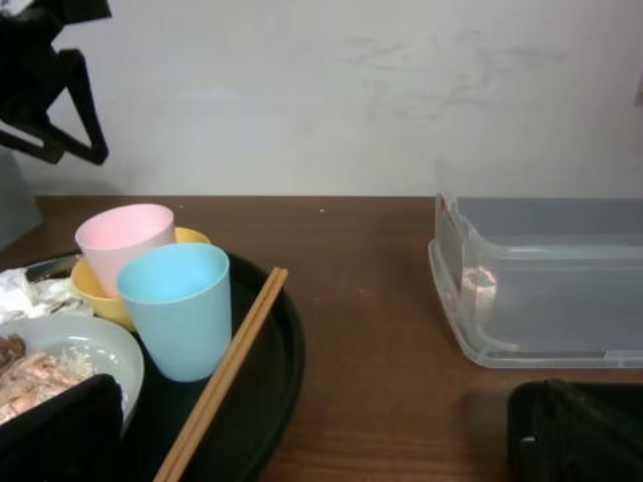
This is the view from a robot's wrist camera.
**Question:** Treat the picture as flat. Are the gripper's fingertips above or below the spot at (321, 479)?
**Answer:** Above

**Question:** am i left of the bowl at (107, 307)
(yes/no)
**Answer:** No

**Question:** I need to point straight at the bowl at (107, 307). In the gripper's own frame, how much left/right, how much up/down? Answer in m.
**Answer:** Left: 0.178m, then down: 0.125m

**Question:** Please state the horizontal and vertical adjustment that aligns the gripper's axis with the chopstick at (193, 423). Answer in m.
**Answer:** Left: 0.085m, then down: 0.149m

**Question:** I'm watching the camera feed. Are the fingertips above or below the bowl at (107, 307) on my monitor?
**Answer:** Below

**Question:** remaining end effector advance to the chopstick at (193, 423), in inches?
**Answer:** About 5.1in

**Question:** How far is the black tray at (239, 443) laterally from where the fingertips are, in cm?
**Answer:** Left: 5.6cm

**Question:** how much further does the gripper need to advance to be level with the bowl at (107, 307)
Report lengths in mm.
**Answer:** About 223mm

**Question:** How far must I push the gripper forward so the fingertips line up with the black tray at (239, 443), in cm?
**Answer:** About 12.5cm

